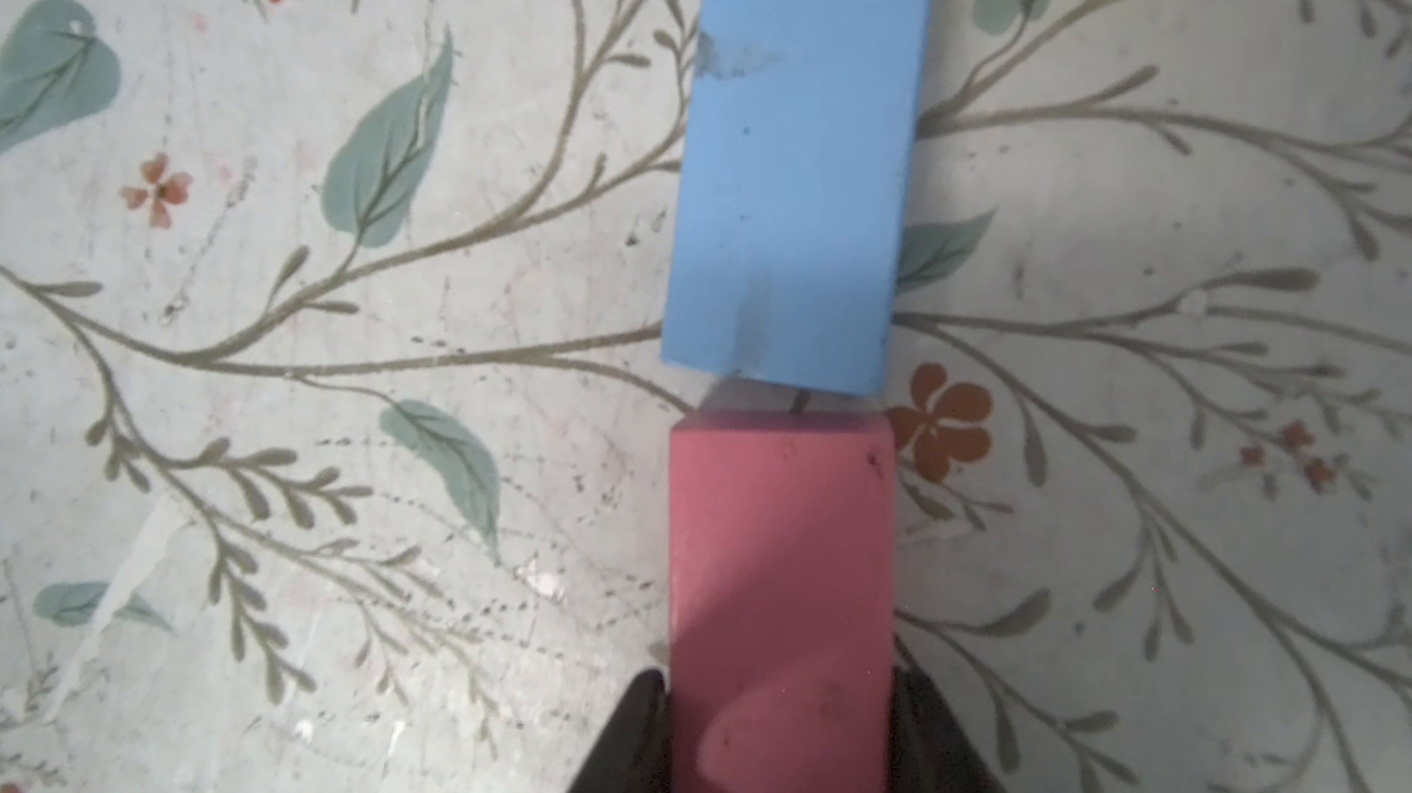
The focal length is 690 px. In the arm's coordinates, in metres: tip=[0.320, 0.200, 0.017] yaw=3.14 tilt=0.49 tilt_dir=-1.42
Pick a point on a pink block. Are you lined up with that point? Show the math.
Pink block: pixel (778, 663)
Going straight down, the gripper lands at: (792, 710)
Error right in the image ≈ -0.001 m
Error up in the image ≈ 0.009 m
Image right, in the arm's axes = (cos(yaw), sin(yaw)) = (cos(3.14), sin(3.14)) = (-1.000, 0.002)
Image up, in the arm's axes = (-sin(yaw), cos(yaw)) = (-0.002, -1.000)
Move = error right × image right + error up × image up = -0.001 × (-1.000, 0.002) + 0.009 × (-0.002, -1.000) = (0.001, -0.009) m
Target = tip + move = (0.320, 0.200) + (0.001, -0.009) = (0.321, 0.191) m
Distance to move = √(0.001² + (-0.009)²) = 0.009 m
Lined up (within 0.02 m)? 0.009 < 0.02, so yes
